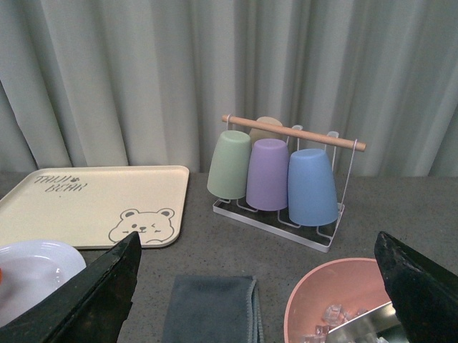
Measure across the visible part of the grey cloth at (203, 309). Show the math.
Actual span ≈ 12.3 cm
Endpoints: (167, 309), (259, 309)
Span in the image = 259 - 167 = 92 px
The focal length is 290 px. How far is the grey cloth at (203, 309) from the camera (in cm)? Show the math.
Distance = focal length · actual span / span in the image = 290 · 12.3 / 92 = 38.8 cm
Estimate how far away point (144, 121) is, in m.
0.662
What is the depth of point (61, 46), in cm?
55.9
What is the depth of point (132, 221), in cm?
55.2
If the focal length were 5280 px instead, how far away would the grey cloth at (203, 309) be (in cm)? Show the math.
Distance = focal length · actual span / span in the image = 5280 · 12.3 / 92 = 705.9 cm
